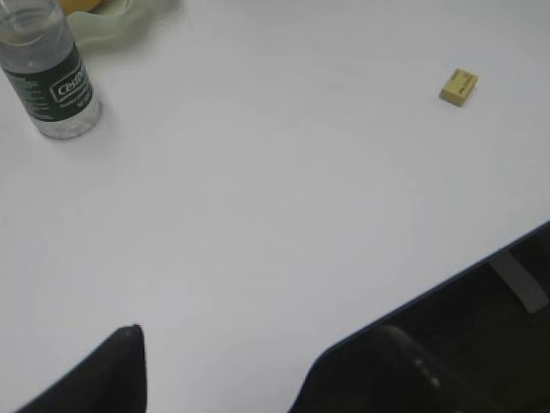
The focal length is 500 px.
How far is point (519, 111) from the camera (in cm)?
44.1
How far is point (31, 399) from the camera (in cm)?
32.4
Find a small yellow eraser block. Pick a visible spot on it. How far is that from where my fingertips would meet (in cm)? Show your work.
Where the fingertips would meet: pixel (256, 376), depth: about 12.0 cm
Small yellow eraser block: pixel (462, 82), depth: about 44.4 cm
Forward = object depth - fingertip depth = 44.4 - 12.0 = 32.4 cm
Right of the fingertips: about 18.7 cm
Down from the fingertips: about -16.3 cm
Total distance = sqrt(forward^2 + right^2 + down^2) = sqrt(32.4^2 + 18.7^2 + (-16.3)^2) = 40.8 cm
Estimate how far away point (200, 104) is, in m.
0.453
